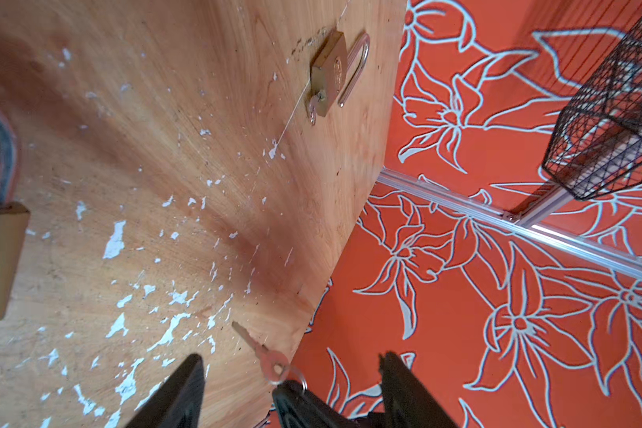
Q1. With y measured downward from the top of the image, whose center has the lower y number, the small key at pixel x=274, y=375 or the brass padlock at pixel x=333, y=61?
A1. the brass padlock

Q2. Which is nearer to bumping into the bottom border of the picture: the small key at pixel x=274, y=375 or the brass padlock at pixel x=333, y=61?
A2. the small key

Q3. If you had to nudge the brass padlock at pixel x=333, y=61 out of the gripper's reach, which direction, right or left, in the camera frame would you nudge it?
A3. right

Q4. Judging sizes from this photo as if everything were the same distance away, would you underestimate or overestimate the size of the brass padlock at pixel x=333, y=61 relative to the small key at pixel x=274, y=375?
A4. underestimate

